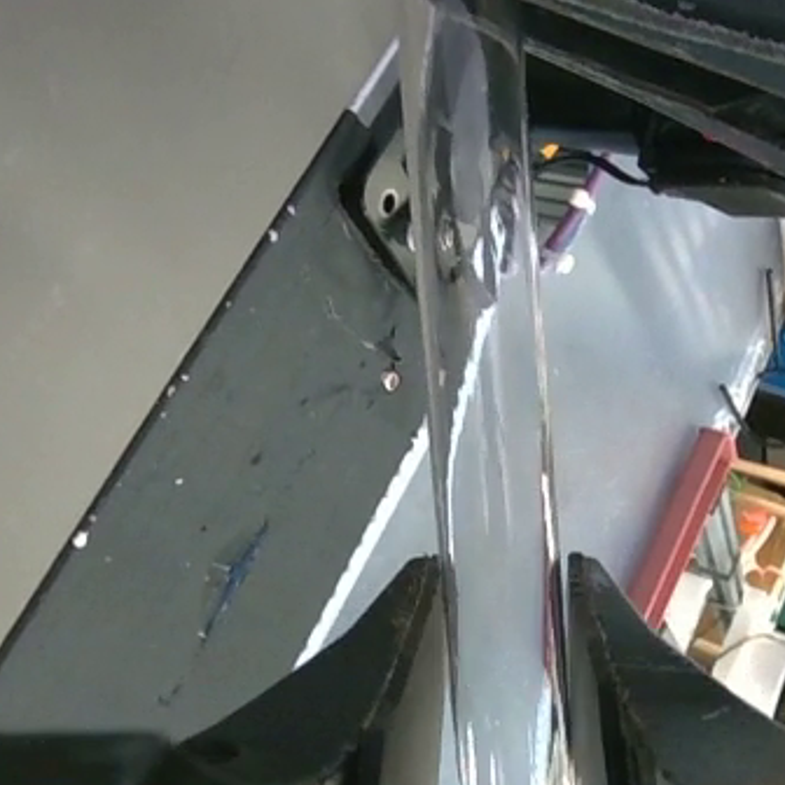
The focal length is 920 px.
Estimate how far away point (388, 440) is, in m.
0.345
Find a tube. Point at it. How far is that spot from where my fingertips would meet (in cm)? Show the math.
Where the fingertips would meet: at (506, 579), depth ~ 14.9 cm
Tube: at (459, 45), depth ~ 12.3 cm
Forward = object depth - fingertip depth = 12.3 - 14.9 = -2.6 cm
Right of the fingertips ~ -0.6 cm
Down from the fingertips ~ -7.5 cm
Distance = sqrt(forward**2 + right**2 + down**2) = sqrt((-2.6)**2 + (-0.6)**2 + (-7.5)**2) = 8.0 cm
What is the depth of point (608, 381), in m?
0.529
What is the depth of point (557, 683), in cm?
12.7
